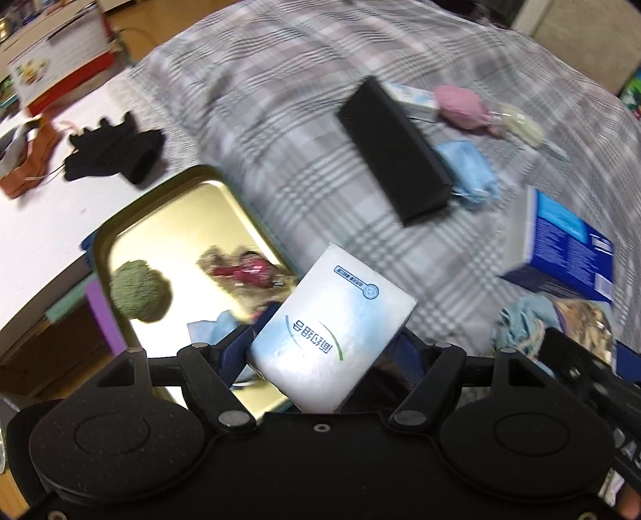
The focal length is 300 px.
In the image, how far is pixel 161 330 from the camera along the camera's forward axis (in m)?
0.292

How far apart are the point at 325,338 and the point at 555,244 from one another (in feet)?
0.844

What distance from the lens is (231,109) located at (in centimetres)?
34.0

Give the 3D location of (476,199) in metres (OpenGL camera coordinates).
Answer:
(0.159, 0.064, -0.277)

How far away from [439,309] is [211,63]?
48.0 cm

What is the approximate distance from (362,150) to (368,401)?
0.259m

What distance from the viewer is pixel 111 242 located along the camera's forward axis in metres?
0.319

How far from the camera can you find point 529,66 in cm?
45.3

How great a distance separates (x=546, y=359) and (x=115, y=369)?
173 millimetres

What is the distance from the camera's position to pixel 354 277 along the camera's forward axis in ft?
0.422

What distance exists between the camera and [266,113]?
33.0cm

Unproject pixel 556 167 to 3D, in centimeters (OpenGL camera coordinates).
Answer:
(37.5, 15.2, -35.5)

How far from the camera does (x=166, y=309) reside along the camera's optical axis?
0.303 meters

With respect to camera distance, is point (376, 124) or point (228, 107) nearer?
point (376, 124)

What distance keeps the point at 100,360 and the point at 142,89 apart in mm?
588

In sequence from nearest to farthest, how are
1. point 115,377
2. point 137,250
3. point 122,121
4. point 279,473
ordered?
point 279,473, point 115,377, point 137,250, point 122,121

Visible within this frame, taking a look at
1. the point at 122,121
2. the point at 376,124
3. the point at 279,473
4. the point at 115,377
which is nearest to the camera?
the point at 279,473

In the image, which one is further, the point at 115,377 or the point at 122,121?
the point at 122,121

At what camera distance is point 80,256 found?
12.71 inches

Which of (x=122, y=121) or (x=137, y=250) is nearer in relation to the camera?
(x=137, y=250)

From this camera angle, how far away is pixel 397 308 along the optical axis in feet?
0.399

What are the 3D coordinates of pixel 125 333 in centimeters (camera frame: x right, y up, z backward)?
(-21.6, -7.9, -26.8)

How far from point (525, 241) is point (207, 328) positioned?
0.316 meters
